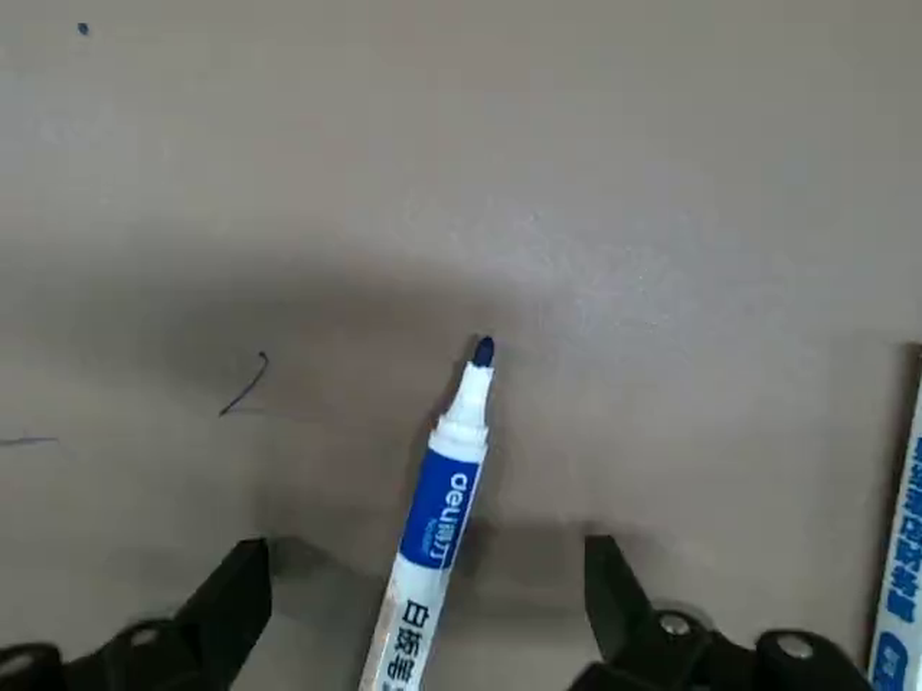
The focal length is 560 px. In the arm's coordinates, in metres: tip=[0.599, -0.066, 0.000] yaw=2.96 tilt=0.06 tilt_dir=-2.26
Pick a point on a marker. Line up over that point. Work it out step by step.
Marker: at (440, 518)
Where the gripper would land: (432, 543)
Offset right in the image ≈ 0.002 m
Offset up in the image ≈ 0.015 m
Image right, in the arm's axes = (cos(yaw), sin(yaw)) = (cos(2.96), sin(2.96)) = (-0.984, 0.181)
Image up, in the arm's axes = (-sin(yaw), cos(yaw)) = (-0.181, -0.984)
Move = offset right × image right + offset up × image up = 0.002 × (-0.984, 0.181) + 0.015 × (-0.181, -0.984) = (-0.005, -0.014) m
New position = tip + move = (0.599, -0.066) + (-0.005, -0.014) = (0.594, -0.080) m
Length of the move = √((-0.005)² + (-0.014)²) = 0.015 m
Lined up to begin with (within 0.02 m)? 0.015 < 0.02, so yes
